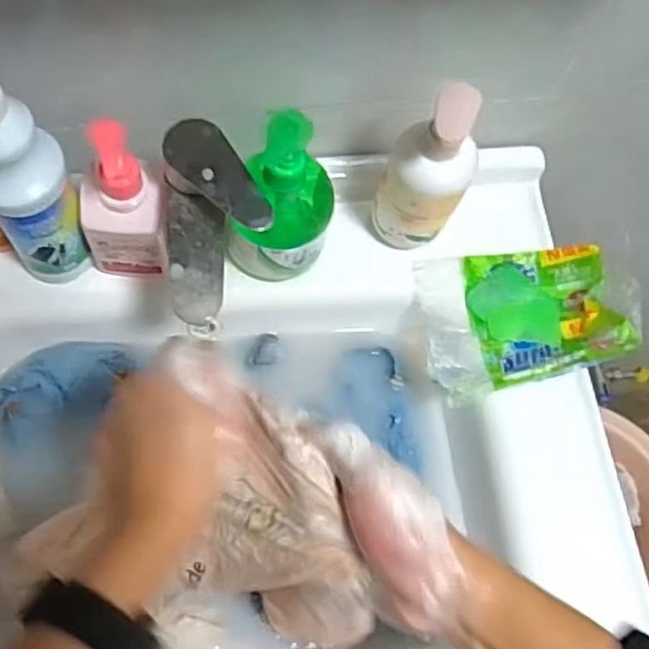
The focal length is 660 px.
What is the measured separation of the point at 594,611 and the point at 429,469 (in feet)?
0.48

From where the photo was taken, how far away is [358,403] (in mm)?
588

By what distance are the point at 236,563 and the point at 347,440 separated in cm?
12.4

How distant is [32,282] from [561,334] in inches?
17.17

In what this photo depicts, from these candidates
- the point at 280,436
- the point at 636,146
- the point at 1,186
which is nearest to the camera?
the point at 280,436

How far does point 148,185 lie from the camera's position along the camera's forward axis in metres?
0.48

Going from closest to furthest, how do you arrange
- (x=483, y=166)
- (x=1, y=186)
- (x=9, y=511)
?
1. (x=1, y=186)
2. (x=9, y=511)
3. (x=483, y=166)

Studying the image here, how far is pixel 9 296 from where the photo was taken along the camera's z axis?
0.53 m

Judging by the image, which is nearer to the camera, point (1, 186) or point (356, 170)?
point (1, 186)

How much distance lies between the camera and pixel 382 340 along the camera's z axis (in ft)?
1.98

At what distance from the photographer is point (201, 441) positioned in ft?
1.14

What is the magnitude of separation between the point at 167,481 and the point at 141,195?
0.23 meters

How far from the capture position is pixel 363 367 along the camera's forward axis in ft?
1.97

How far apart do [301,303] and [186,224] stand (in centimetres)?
17.6

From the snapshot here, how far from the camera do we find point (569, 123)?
119.3 cm

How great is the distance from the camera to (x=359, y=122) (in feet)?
1.93

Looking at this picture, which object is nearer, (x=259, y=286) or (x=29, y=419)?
(x=29, y=419)

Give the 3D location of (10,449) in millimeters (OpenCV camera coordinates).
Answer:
(-266, 106, 522)

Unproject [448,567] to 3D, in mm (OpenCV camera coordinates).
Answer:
(53, 109, 308)

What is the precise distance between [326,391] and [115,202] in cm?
24.6

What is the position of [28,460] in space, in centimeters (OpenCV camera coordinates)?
(-25.0, 11.5, 52.4)

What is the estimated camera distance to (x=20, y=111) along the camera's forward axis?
1.278ft
